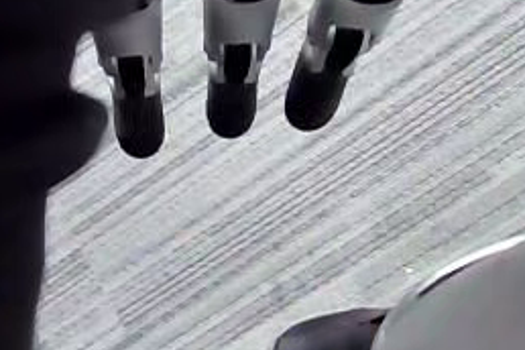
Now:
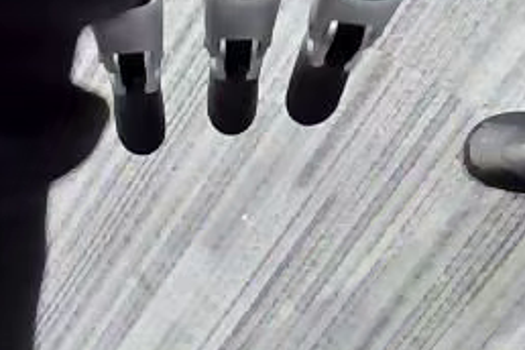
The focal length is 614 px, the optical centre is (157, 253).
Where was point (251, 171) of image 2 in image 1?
[434, 228]
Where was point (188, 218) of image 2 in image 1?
[349, 249]
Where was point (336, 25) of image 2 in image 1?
on the gripper
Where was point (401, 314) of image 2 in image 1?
out of view
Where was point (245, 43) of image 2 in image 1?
on the gripper
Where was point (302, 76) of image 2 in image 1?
on the gripper
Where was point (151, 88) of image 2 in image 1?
on the gripper
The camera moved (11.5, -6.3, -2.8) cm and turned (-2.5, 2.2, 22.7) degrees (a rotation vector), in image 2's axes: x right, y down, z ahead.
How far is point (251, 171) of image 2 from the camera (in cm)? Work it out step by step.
Match in image 1: (434, 228)
Lens distortion: small
Corrected for the turn = (434, 228) rotated by (2.5, -2.2, -22.7) degrees = (373, 103)
Disparity in x = 373 - 251 = 122 px
Pixels from centre = 373 - 157 = 216 px
Depth = (focal length * move right - pixels from centre * move ahead) / disparity = (614 * 11.5 - 216 * (-2.8)) / 122 = (7061 - (-604.8)) / 122 = 7665.8 / 122 = 62.8 cm
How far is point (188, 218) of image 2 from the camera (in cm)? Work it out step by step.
Match in image 1: (349, 249)
Lens distortion: small
Corrected for the turn = (349, 249) rotated by (2.5, -2.2, -22.7) degrees = (303, 154)
Disparity in x = 303 - 188 = 115 px
Pixels from centre = 303 - 157 = 146 px
Depth = (focal length * move right - pixels from centre * move ahead) / disparity = (614 * 11.5 - 146 * (-2.8)) / 115 = (7061 - (-408.8)) / 115 = 7469.8 / 115 = 65.0 cm
